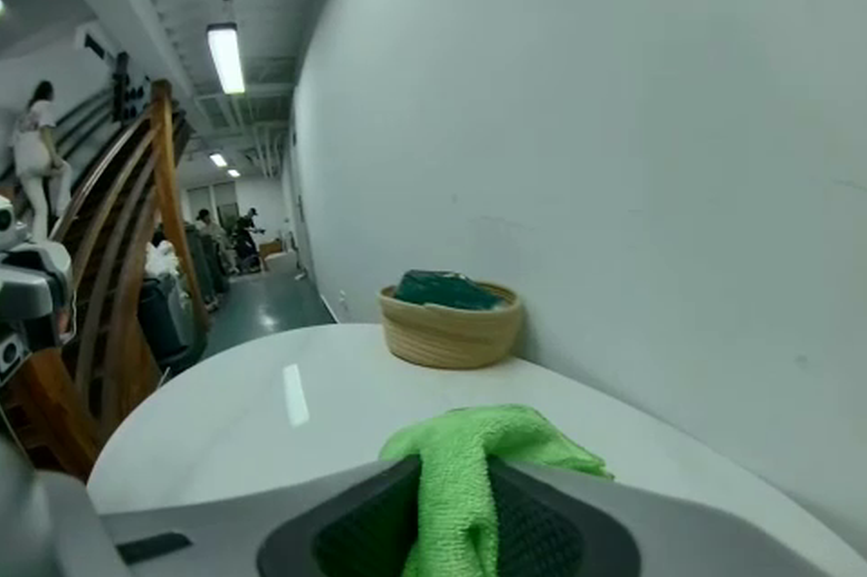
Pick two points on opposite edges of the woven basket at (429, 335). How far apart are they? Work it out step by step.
Real size ≈ 20.2 cm
Opposite edges: (384, 329), (519, 323)
Size in the image = √((519 - 384)² + (329 - 323)²) = 135 px
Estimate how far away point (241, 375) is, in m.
0.358
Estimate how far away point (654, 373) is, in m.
0.260
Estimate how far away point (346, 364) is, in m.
0.390
